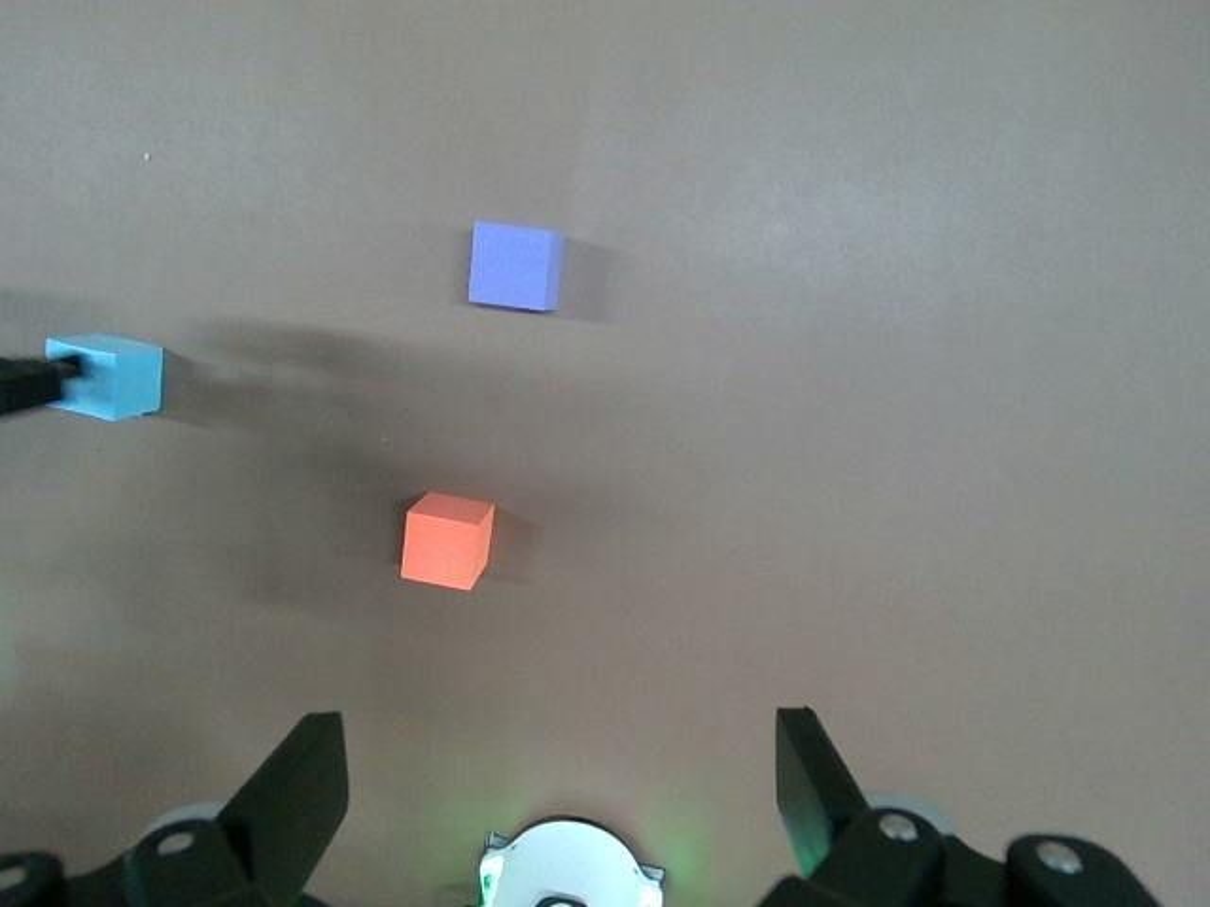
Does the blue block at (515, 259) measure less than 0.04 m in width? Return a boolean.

false

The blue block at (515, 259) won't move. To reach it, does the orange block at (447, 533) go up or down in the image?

up

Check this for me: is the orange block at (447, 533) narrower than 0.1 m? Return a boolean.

true

